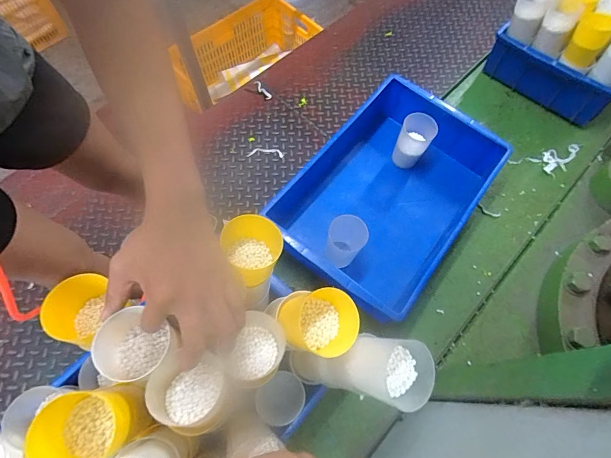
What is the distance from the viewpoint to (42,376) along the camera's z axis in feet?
1.32

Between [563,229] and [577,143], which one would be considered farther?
[577,143]

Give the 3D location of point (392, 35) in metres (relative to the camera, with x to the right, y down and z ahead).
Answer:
(0.389, -0.861, 1.560)

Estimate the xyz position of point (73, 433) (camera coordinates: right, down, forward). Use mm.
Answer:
(-207, 182, 327)

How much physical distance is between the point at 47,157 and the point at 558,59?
3.144 feet

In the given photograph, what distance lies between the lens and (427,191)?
2.210ft

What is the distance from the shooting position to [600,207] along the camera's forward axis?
0.65m

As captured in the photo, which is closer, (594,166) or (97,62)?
(97,62)

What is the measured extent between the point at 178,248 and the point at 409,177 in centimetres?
51.2

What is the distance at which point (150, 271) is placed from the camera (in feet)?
0.98

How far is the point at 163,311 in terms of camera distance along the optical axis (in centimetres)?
30.8

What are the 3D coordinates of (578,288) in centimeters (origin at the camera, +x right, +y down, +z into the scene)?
(40.9, 9.0, 51.0)

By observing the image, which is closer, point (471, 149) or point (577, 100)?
point (471, 149)

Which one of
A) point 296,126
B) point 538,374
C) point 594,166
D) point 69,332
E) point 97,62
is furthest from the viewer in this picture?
point 296,126

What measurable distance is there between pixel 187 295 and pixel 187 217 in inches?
2.66

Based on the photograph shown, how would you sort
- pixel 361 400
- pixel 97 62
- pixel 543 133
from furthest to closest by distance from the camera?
pixel 543 133
pixel 361 400
pixel 97 62

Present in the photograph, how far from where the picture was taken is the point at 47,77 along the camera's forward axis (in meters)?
0.53

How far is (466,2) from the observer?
1717 millimetres

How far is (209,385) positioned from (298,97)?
1215mm

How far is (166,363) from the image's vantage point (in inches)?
12.40

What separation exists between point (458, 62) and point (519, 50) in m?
0.79

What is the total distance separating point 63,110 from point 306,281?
1.511 ft

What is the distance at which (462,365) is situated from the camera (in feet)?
1.80
